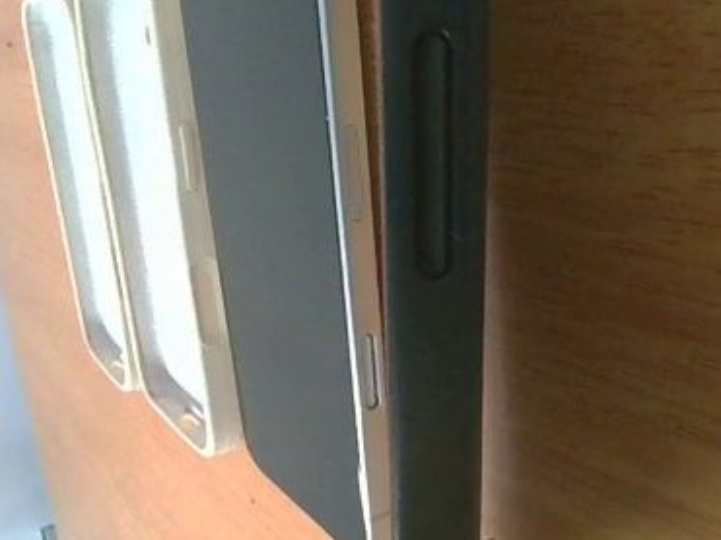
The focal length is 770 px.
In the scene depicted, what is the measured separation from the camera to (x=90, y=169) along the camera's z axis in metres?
0.327

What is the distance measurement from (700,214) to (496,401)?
54 mm

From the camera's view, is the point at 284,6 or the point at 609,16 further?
the point at 284,6

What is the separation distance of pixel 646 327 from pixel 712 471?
0.069ft

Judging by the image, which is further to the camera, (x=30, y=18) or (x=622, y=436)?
(x=30, y=18)

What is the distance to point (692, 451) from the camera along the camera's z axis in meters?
0.098

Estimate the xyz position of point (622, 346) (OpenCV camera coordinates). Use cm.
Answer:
(3.7, 1.1, 10.6)

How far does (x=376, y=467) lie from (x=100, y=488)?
38.0 cm

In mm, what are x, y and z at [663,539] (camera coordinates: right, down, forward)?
(44, 39, 105)

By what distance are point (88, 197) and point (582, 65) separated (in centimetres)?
27.4

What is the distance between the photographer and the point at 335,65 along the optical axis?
5.61 inches

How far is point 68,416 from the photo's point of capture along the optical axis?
1.739ft

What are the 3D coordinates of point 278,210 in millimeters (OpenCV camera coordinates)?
(-18, -13, 173)

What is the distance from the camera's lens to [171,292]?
26.6 cm

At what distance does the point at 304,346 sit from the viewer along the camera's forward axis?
17.7 centimetres

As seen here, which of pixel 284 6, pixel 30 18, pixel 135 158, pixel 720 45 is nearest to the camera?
pixel 720 45

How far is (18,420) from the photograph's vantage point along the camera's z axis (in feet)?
2.581

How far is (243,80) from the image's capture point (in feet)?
0.572

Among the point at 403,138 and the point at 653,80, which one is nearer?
the point at 403,138

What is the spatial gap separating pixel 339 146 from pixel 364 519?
82 mm

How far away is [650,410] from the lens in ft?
0.339

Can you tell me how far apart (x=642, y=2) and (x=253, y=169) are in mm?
105

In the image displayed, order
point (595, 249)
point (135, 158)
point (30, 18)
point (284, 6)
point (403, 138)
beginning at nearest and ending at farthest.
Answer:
point (403, 138), point (595, 249), point (284, 6), point (135, 158), point (30, 18)
